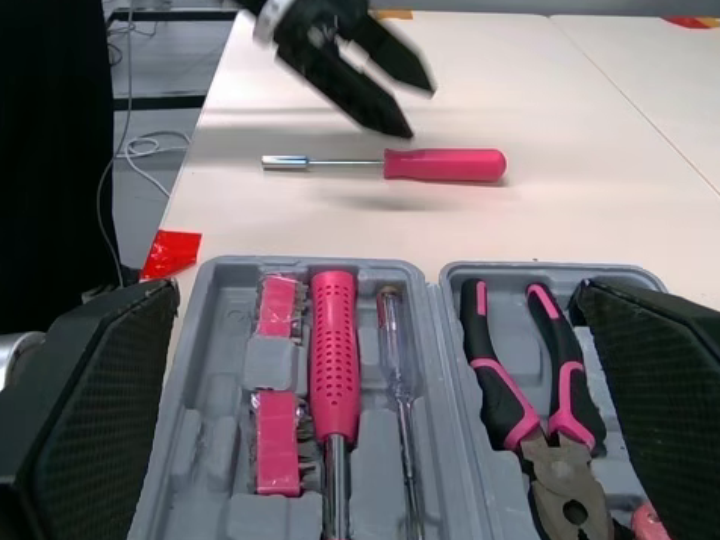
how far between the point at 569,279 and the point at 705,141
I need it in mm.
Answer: 268mm
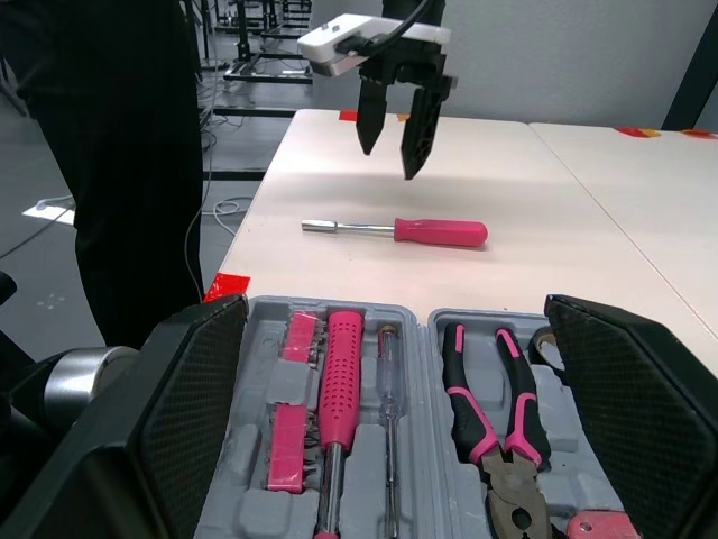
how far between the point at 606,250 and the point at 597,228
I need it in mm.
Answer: 45mm
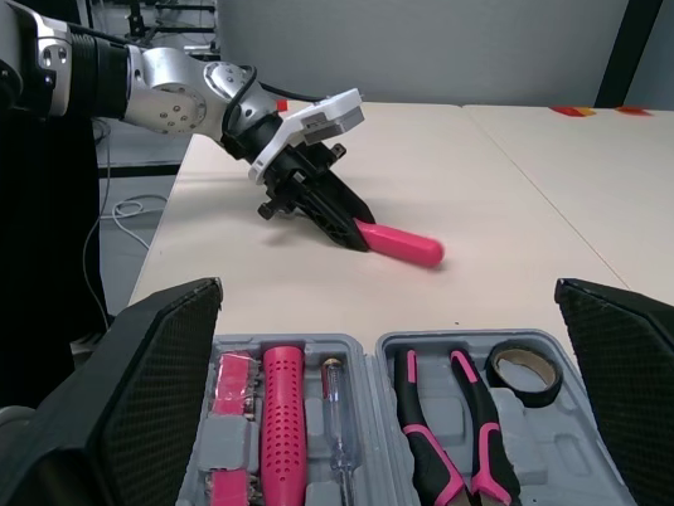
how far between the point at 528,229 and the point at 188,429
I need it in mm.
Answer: 430mm
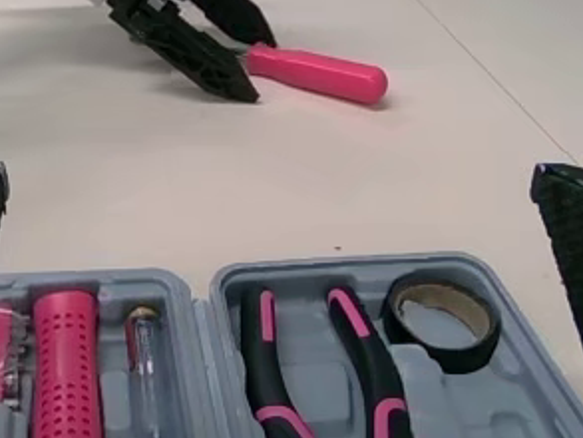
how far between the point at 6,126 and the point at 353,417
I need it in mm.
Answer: 242mm
